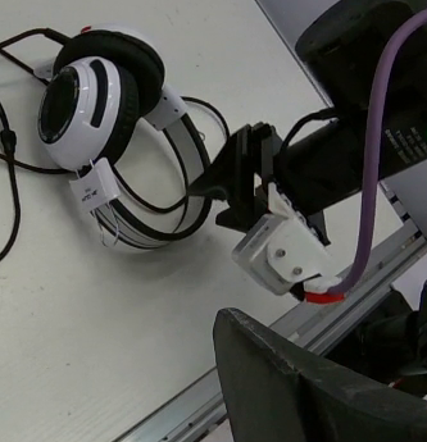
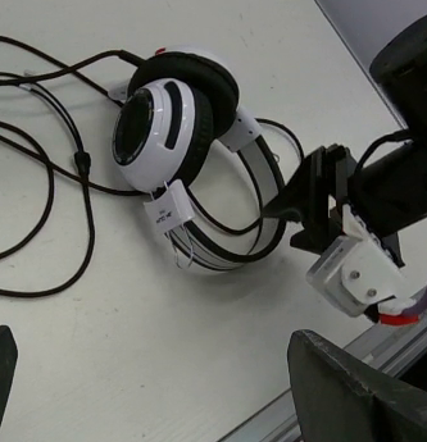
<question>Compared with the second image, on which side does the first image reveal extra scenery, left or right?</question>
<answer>Right</answer>
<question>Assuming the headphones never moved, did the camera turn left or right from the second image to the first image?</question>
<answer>Right</answer>
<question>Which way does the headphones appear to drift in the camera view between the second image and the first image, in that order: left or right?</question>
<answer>Left</answer>
